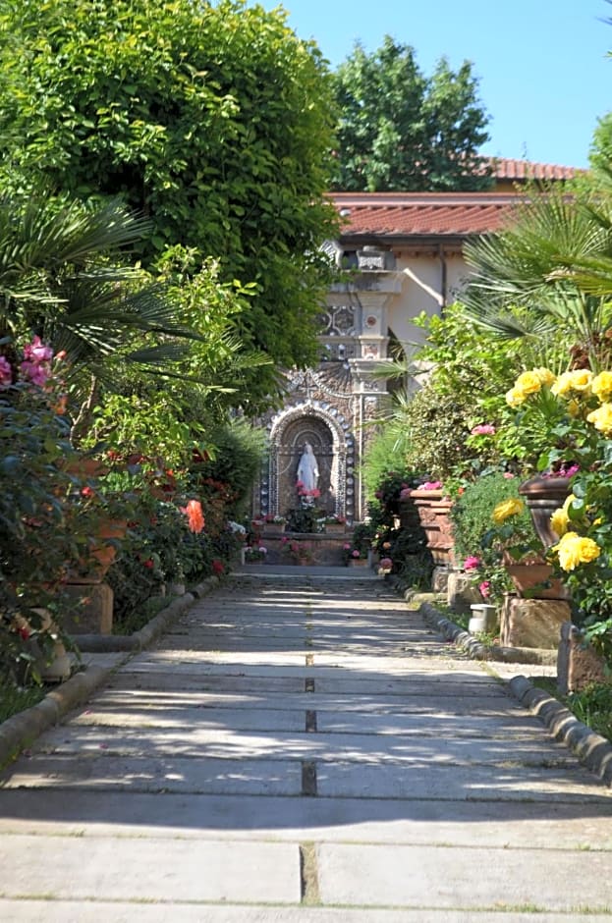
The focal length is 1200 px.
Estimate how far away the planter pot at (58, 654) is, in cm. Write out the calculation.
Opposite edges: (45, 609), (51, 683)
Physical size ≈ 37.6 cm
Size in the image = √((51 - 45)² + (683 - 609)²) = 74 px
Distance from the camera = focal length · physical size / size in the image = 1200 · 37.6 / 74 = 609.7 cm
